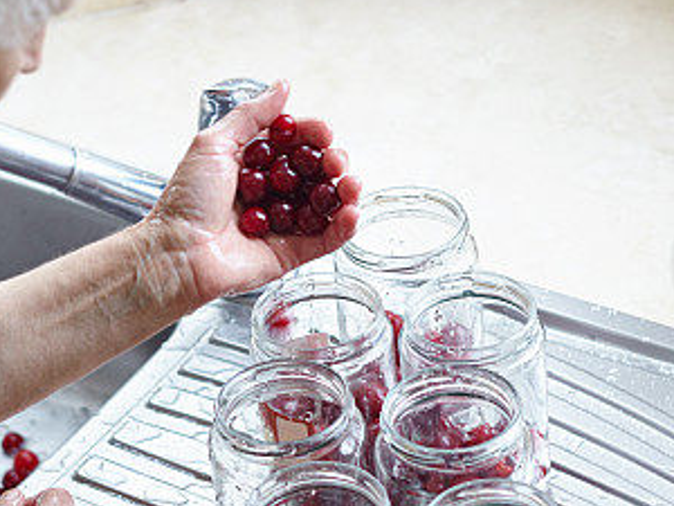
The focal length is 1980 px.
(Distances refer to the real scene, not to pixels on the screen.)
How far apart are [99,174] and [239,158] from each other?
310 millimetres

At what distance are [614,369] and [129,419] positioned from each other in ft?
1.32

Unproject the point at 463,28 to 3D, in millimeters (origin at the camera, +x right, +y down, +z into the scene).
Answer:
(142, -252, 2227)

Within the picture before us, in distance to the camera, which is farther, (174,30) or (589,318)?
(174,30)

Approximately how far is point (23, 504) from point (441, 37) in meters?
0.94

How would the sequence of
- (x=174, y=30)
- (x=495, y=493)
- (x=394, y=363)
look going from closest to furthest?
(x=495, y=493) → (x=394, y=363) → (x=174, y=30)

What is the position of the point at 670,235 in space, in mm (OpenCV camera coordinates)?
(308, -17, 1839)

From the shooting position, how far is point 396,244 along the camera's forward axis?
1.61 metres

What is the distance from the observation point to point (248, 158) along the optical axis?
1506mm

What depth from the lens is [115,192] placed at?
1.78 m

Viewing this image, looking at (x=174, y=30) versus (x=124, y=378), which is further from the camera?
(x=174, y=30)

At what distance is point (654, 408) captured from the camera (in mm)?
1571

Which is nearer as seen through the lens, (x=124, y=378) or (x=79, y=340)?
(x=79, y=340)

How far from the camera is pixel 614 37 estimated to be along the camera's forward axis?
7.12ft

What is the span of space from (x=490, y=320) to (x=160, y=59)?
83 cm

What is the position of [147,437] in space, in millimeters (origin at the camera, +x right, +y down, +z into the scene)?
(-156, 152, 1623)

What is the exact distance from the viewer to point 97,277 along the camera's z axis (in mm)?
1457

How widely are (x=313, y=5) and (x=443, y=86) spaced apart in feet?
0.84

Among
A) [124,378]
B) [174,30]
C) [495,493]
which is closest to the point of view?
[495,493]

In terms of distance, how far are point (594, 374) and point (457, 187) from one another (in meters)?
0.39

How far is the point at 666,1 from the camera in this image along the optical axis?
2.23m

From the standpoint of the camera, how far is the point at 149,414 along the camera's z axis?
1648 mm

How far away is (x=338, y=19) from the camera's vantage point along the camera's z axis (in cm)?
227
